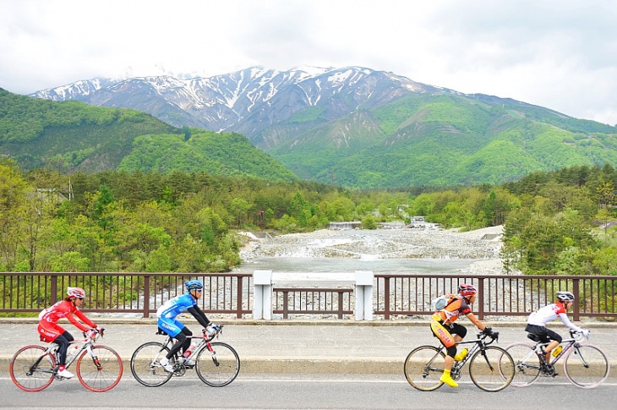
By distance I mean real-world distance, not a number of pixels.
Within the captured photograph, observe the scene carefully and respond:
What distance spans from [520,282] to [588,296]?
13744mm

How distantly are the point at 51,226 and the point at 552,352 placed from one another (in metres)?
29.7

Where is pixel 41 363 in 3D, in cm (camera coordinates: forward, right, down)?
(764, -398, 236)

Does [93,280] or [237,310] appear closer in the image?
[237,310]

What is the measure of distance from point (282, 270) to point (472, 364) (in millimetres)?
38946

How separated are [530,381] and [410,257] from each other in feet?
169

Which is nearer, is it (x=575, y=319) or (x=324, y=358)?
(x=324, y=358)

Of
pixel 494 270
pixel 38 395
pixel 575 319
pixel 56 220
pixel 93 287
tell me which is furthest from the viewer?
pixel 494 270

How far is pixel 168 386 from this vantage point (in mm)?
7984

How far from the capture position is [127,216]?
4603 centimetres

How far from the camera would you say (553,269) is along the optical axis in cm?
3519

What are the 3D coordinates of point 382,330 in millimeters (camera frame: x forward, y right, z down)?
(11742, 1696, 2869)

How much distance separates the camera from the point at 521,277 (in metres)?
12.2

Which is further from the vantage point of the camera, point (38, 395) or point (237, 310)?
point (237, 310)

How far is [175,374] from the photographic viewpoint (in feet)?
26.4

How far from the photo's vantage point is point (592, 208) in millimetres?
72750

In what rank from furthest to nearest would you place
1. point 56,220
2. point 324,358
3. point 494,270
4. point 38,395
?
point 494,270
point 56,220
point 324,358
point 38,395

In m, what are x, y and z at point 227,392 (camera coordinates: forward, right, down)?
(7.67, -1.21, 2.81)

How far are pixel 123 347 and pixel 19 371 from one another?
8.06 feet

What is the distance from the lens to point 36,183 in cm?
3866

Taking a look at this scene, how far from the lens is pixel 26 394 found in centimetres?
748

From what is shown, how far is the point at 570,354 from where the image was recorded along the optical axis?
798 centimetres

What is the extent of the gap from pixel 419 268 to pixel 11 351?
41.7 m
